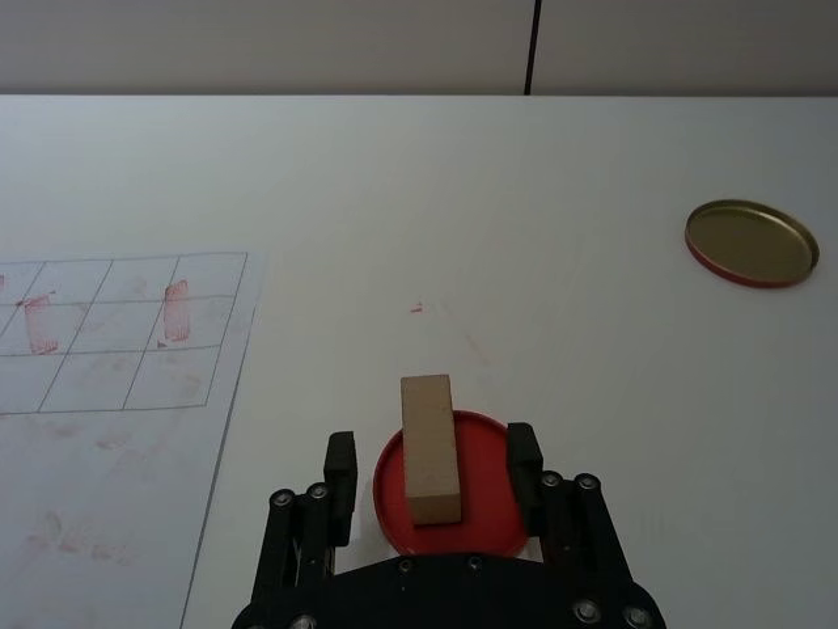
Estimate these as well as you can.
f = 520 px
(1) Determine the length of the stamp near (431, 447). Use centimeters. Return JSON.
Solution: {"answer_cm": 5.4}
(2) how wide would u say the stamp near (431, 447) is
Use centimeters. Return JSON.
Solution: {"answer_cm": 1.8}
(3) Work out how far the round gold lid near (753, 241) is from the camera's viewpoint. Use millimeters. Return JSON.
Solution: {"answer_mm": 288}
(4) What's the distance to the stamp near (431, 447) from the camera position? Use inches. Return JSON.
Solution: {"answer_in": 6.9}
